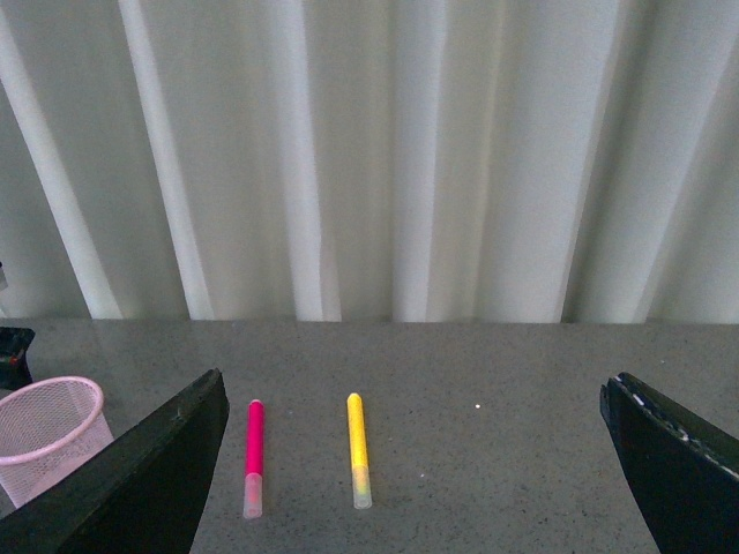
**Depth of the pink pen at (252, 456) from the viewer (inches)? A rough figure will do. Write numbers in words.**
seventeen inches

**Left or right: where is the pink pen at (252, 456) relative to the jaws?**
left

